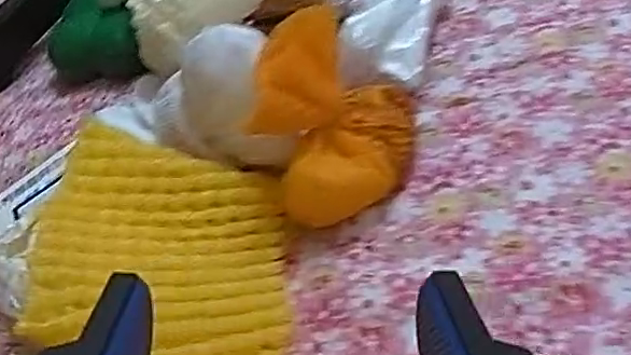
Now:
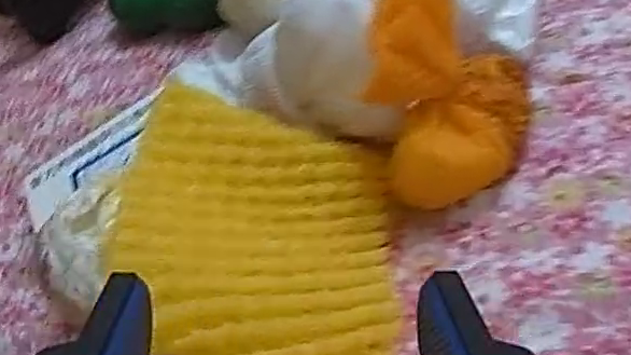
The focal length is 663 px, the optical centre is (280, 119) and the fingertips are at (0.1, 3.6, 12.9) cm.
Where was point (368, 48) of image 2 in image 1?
[254, 85]
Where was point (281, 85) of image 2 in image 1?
[187, 122]
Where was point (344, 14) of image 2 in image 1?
[237, 56]
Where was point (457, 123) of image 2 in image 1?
[339, 148]
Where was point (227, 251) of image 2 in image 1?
[133, 266]
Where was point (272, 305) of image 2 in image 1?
[173, 311]
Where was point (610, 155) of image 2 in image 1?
[491, 170]
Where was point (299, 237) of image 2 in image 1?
[199, 253]
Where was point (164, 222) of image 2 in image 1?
[78, 242]
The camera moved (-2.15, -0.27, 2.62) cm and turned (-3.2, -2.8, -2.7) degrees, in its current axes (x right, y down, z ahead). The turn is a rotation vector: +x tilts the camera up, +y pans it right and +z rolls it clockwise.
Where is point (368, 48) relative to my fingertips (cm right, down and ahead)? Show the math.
In image 1: (254, 85)
Lens distortion: small
Without the rotation = (254, 85) rotated by (3.2, 2.8, 2.7) degrees = (289, 47)
Shift in x = 289 - 368 = -79 px
Pixels from centre = 289 - 280 = 9 px
Depth = (focal length × move right - pixels from centre × move ahead) / shift = (663 × (-2.15) - 9 × 2.62) / (-79) = (-1425.45 - 23.58) / (-79) = -1449.03 / (-79) = 18.3 cm
Right of the camera = (x - centre x) × depth / focal length = (368 - 280) × 18.3 / 663 = 2.4 cm
Down from the camera = (y - centre y) × depth / focal length = (48 - 119) × 18.3 / 663 = -2.0 cm
Offset = (right, down, depth) - fingertips = (2.4, -2.0, 18.3) - (0.1, 3.6, 12.9) = (2.3, -5.6, 5.4) cm
Would the fingertips close on that exact spot? no
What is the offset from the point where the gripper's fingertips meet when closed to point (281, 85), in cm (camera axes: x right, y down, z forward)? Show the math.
In image 1: (187, 122)
Lens distortion: small
Without the rotation = (187, 122) rotated by (3.2, 2.8, 2.7) degrees = (221, 81)
Shift in x = 221 - 281 = -60 px
Pixels from centre = 221 - 280 = -59 px
Depth = (focal length × move right - pixels from centre × move ahead) / shift = (663 × (-2.15) - (-59) × 2.62) / (-60) = (-1425.45 - (-154.58)) / (-60) = -1270.87 / (-60) = 21.2 cm
Right of the camera = (x - centre x) × depth / focal length = (281 - 280) × 21.2 / 663 = 0.0 cm
Down from the camera = (y - centre y) × depth / focal length = (85 - 119) × 21.2 / 663 = -1.1 cm
Offset = (right, down, depth) - fingertips = (0.0, -1.1, 21.2) - (0.1, 3.6, 12.9) = (-0.1, -4.7, 8.3) cm
Would the fingertips close on that exact spot? no
